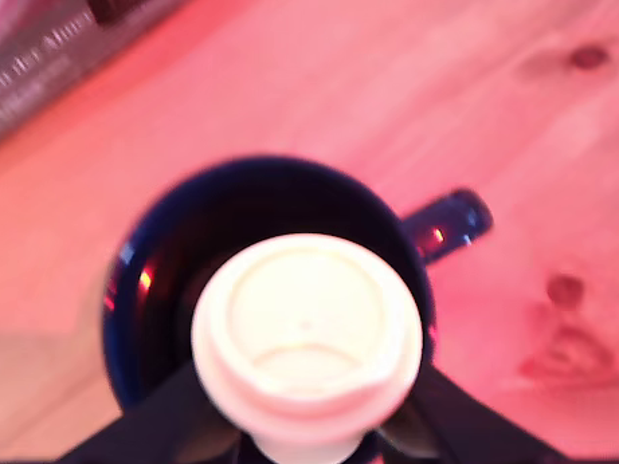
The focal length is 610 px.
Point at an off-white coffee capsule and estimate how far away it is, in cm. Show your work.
Location: (306, 337)
Edges: (228, 418), (385, 261)
Apparent size = sqrt((385 - 228)^2 + (418 - 261)^2) = 222 px
True size ≈ 3.5 cm
Distance = focal length * true size / apparent size = 610 * 3.5 / 222 = 9.6 cm
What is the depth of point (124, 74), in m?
0.262
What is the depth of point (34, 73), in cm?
22.8
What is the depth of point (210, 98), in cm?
26.2
